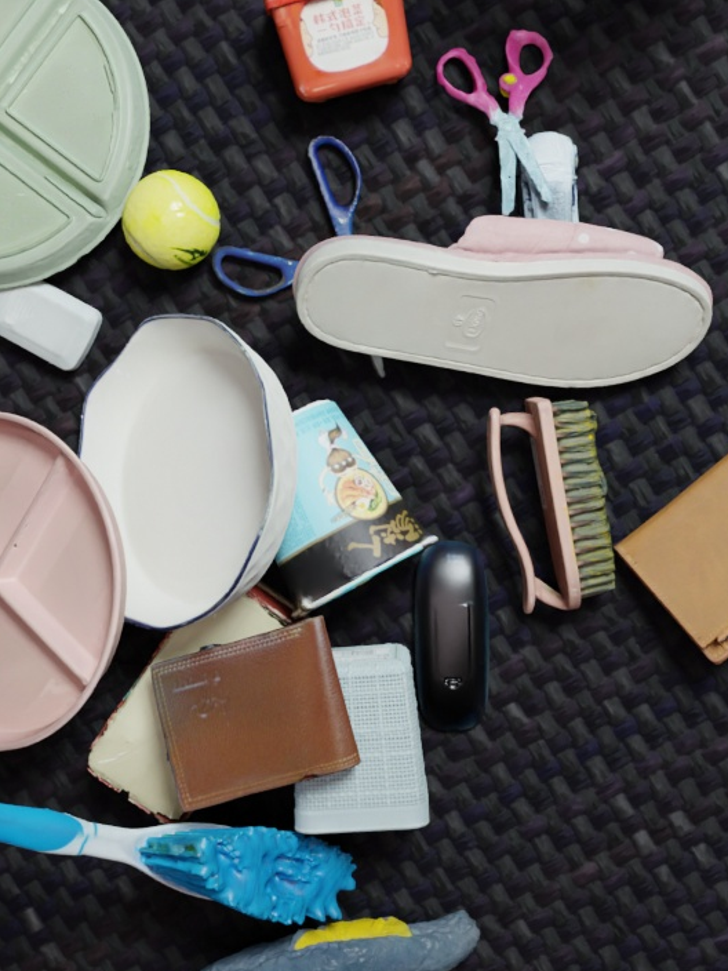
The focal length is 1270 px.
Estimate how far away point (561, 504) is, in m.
0.824
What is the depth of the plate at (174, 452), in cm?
82.9
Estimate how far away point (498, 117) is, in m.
0.830
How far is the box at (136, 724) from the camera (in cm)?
87.8
